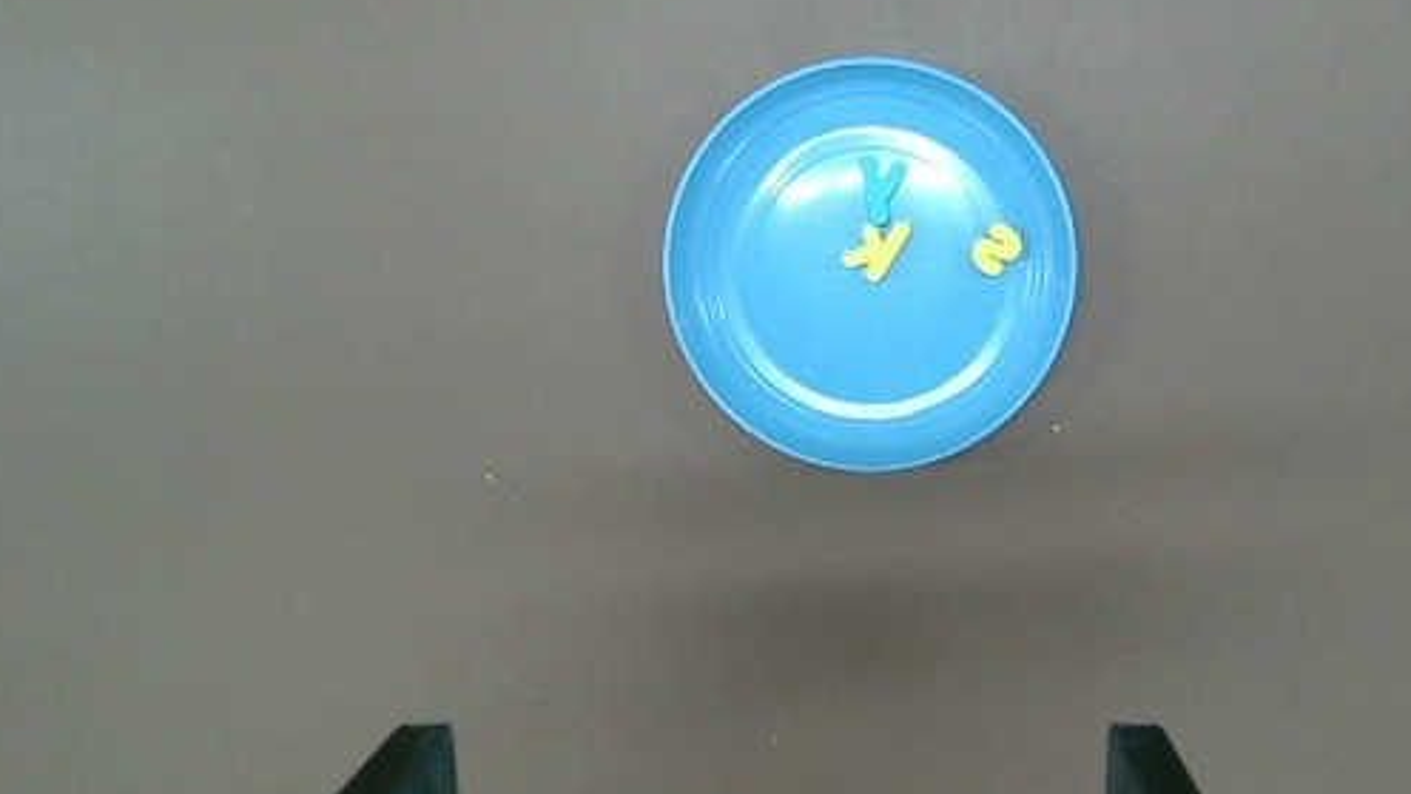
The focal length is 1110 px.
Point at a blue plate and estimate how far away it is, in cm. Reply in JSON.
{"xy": [874, 249], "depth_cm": 53.8}
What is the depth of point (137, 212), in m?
0.566
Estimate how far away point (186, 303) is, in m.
0.569
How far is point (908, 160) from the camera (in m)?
0.534
